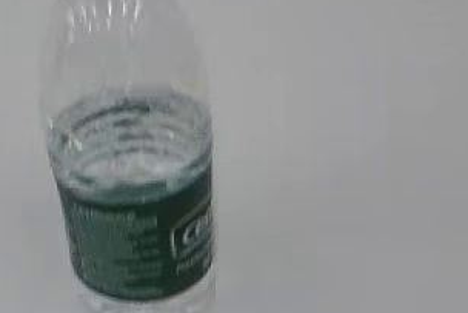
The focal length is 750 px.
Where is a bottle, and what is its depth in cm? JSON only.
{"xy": [125, 105], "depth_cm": 25.1}
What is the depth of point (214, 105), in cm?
42.7
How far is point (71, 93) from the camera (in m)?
0.252
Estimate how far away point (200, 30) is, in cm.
48.8
